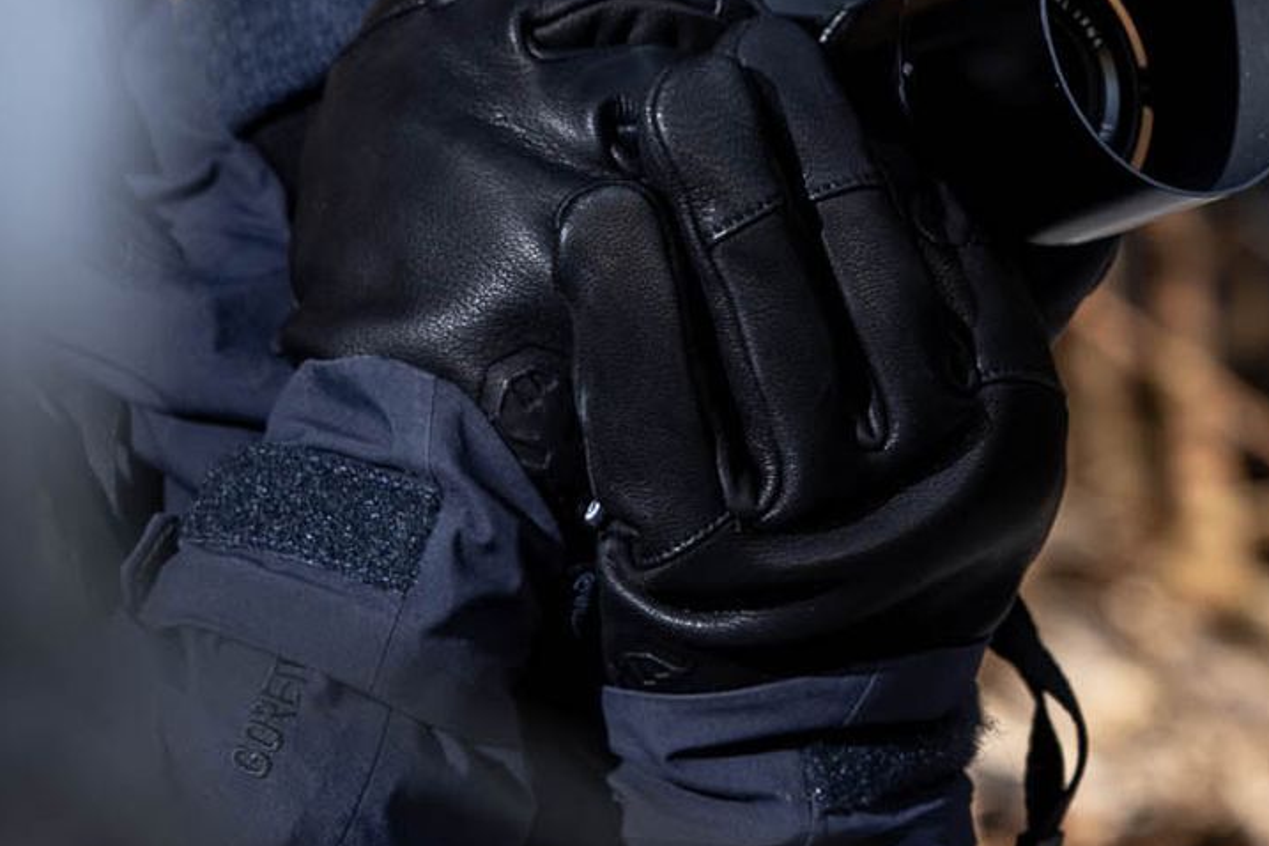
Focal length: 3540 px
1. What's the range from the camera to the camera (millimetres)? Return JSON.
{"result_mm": 1002}
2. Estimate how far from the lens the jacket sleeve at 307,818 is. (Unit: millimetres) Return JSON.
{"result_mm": 882}
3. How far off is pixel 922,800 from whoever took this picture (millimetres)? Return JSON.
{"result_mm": 978}
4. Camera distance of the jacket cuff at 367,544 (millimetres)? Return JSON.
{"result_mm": 897}
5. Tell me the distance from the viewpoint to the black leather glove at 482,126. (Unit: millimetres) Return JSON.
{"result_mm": 942}
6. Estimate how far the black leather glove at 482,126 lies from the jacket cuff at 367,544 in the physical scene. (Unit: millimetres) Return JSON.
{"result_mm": 121}
